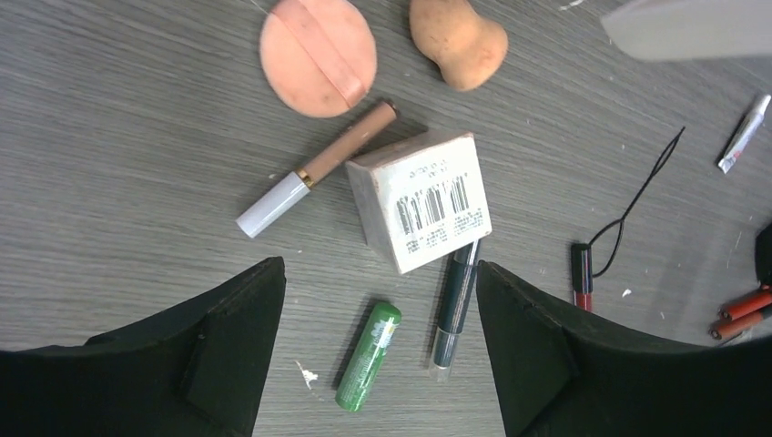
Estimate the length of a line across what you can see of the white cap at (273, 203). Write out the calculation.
Actual span ≈ 3.9 cm
Opposite edges: (243, 230), (301, 180)
Span in the image = √((301 - 243)² + (230 - 180)²) = 77 px
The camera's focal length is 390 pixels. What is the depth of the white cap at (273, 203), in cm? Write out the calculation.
Depth = focal length · actual span / span in the image = 390 · 3.9 / 77 = 19.8 cm
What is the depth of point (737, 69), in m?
0.327
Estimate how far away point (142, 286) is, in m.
0.198
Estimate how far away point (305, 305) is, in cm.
23.3
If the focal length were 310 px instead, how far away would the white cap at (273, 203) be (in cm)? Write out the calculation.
Depth = focal length · actual span / span in the image = 310 · 3.9 / 77 = 15.7 cm
